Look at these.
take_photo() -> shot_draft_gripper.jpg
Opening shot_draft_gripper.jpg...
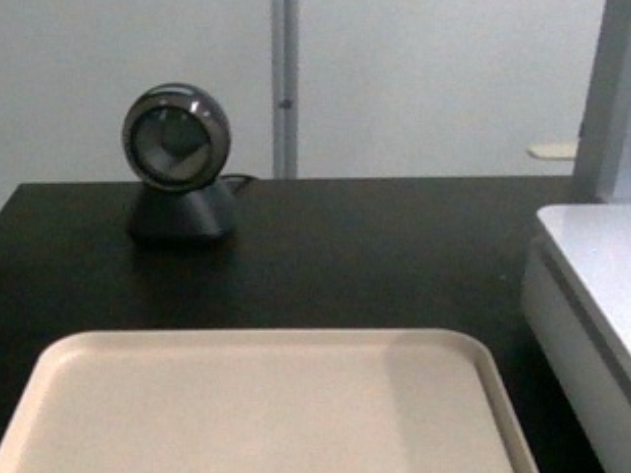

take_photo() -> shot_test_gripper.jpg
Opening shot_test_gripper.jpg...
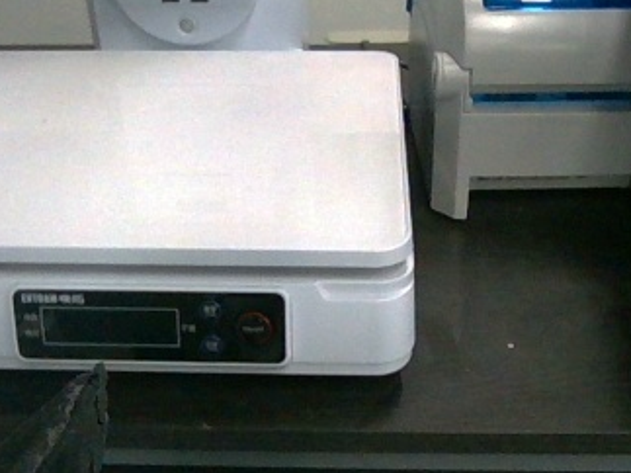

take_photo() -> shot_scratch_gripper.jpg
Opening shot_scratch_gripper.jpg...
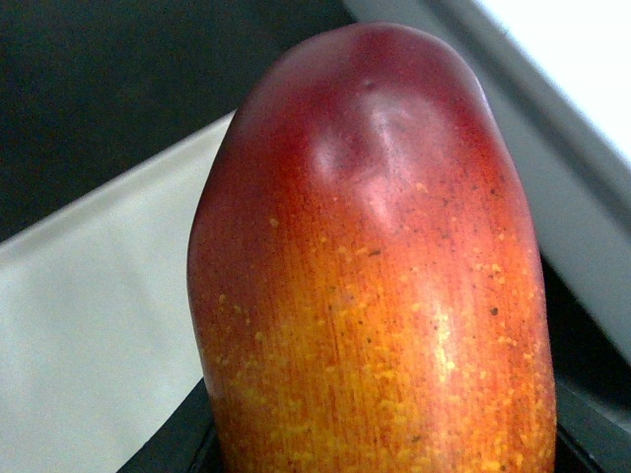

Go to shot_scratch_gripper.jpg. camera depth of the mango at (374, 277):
5.7 cm
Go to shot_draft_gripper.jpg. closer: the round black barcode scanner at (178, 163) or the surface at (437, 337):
the surface at (437, 337)
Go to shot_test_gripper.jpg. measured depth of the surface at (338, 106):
52.4 cm
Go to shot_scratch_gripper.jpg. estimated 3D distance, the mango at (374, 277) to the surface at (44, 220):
24.5 cm
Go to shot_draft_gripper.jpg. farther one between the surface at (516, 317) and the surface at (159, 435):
the surface at (516, 317)
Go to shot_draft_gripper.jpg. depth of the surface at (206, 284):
65.6 cm
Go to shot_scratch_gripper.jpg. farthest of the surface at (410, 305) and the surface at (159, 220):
the surface at (159, 220)
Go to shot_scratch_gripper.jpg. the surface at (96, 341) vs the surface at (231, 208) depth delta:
14.8 cm
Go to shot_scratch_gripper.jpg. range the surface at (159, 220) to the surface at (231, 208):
18.8 cm
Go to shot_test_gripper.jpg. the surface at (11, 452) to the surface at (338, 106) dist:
45.5 cm
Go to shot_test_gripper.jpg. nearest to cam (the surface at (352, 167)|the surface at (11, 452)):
the surface at (11, 452)
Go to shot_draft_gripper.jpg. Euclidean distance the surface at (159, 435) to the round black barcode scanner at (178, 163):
28.5 cm
